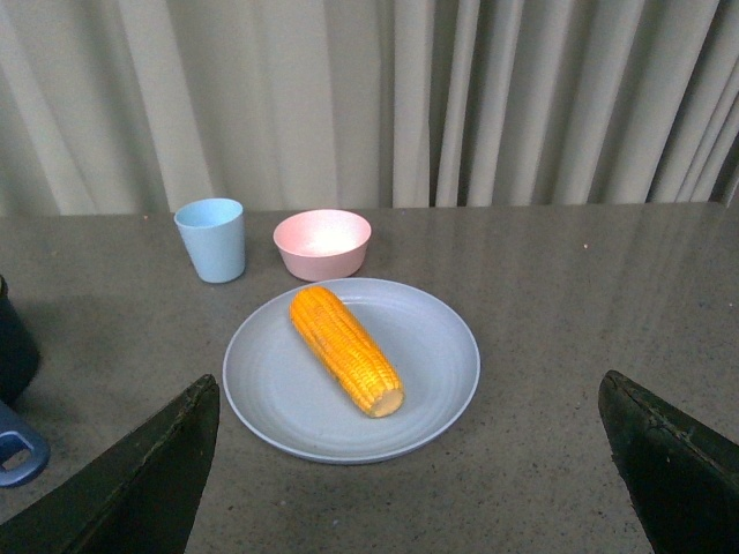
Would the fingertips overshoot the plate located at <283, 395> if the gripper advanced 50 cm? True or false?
true

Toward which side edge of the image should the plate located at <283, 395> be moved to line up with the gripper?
right

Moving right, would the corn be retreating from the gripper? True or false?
false

